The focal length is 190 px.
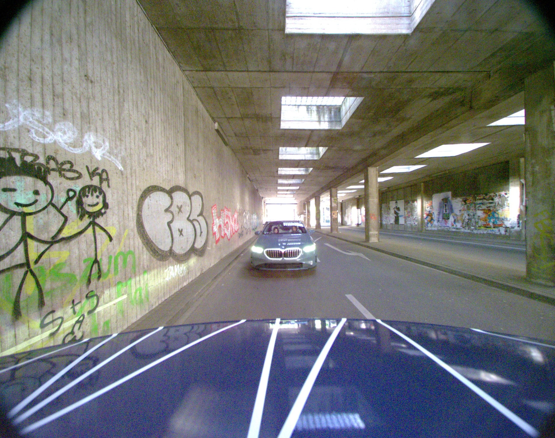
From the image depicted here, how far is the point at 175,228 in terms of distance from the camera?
413 cm

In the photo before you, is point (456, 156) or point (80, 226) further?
point (456, 156)

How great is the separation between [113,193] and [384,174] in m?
16.5

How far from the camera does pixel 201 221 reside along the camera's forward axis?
17.9 ft

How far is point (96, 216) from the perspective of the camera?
2.33 m

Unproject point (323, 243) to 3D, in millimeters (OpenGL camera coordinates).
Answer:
(2849, -1418, -12344)

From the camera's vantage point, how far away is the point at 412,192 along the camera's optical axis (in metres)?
19.2

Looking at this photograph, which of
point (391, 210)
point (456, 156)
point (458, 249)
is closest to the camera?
point (458, 249)

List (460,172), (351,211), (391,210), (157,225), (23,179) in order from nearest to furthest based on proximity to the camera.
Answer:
1. (23,179)
2. (157,225)
3. (460,172)
4. (391,210)
5. (351,211)

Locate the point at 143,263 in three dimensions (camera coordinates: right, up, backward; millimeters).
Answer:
(-2155, -679, -3123)

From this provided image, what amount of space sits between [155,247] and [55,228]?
5.15 feet

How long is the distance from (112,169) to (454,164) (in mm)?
17154

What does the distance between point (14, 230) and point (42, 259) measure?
32 cm

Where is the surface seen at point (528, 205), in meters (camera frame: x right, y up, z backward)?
(4.88, 0.31, -3.81)

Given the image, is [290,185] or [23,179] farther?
[290,185]

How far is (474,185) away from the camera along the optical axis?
13.1 meters

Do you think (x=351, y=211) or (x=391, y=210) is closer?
(x=391, y=210)

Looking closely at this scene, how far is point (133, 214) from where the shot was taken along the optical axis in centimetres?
291

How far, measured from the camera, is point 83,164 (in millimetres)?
2193

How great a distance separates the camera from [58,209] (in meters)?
1.91

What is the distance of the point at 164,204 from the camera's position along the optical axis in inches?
147

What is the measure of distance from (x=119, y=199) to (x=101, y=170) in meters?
0.41

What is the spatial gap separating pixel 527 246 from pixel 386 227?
21.7 metres
